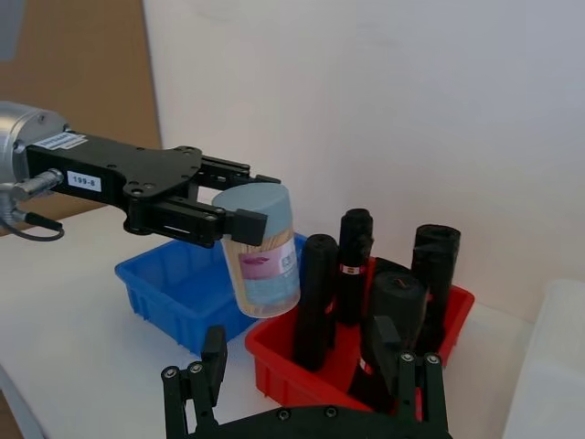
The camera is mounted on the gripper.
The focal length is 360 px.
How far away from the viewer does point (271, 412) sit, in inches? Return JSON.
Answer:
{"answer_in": 4.5}
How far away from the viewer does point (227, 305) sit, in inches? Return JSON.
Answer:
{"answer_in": 16.9}
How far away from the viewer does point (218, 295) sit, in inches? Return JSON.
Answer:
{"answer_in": 21.8}
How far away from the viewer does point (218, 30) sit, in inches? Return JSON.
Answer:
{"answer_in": 27.0}
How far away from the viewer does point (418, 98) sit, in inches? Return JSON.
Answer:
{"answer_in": 19.8}
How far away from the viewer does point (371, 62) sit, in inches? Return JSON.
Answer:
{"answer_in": 20.7}
